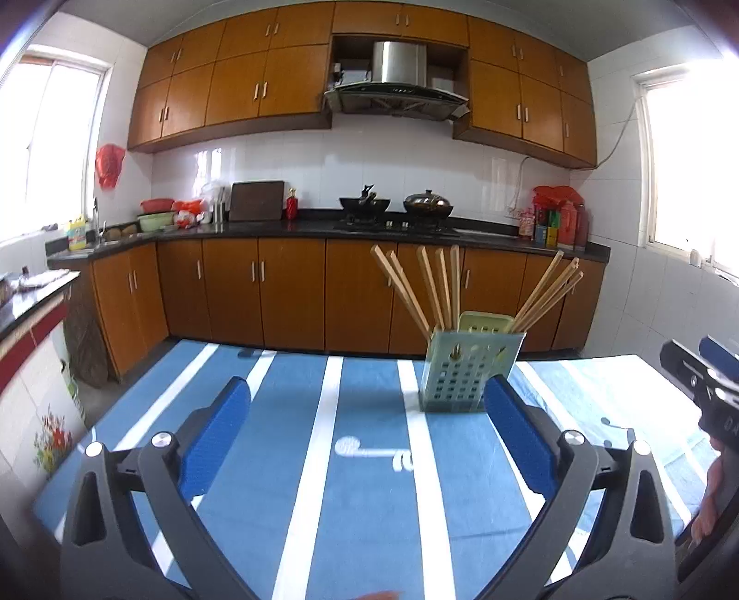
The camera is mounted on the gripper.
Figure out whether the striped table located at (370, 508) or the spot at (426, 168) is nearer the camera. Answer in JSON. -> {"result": "striped table located at (370, 508)"}
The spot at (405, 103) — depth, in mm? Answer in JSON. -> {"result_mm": 1412}
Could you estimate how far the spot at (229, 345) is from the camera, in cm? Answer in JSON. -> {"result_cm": 164.3}
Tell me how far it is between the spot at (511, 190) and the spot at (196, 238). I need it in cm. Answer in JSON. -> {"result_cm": 217.2}
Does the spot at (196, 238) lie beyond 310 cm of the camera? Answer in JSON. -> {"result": false}
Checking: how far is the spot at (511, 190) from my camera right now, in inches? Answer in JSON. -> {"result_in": 72.2}
